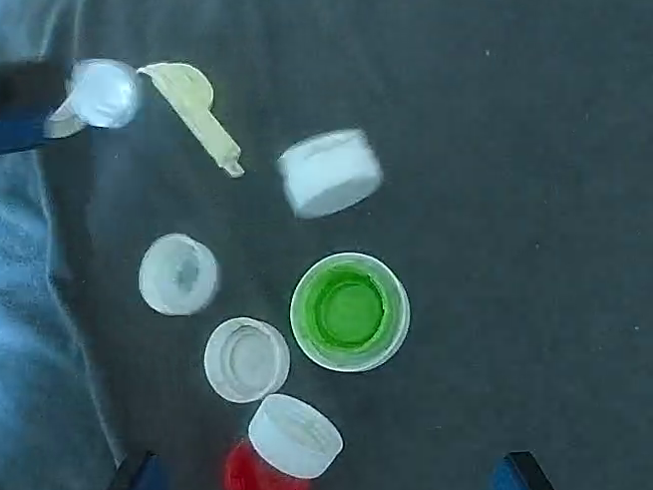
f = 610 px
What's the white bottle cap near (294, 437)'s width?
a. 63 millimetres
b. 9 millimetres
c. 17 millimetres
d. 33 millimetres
d

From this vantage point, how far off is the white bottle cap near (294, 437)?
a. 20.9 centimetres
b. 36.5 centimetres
a

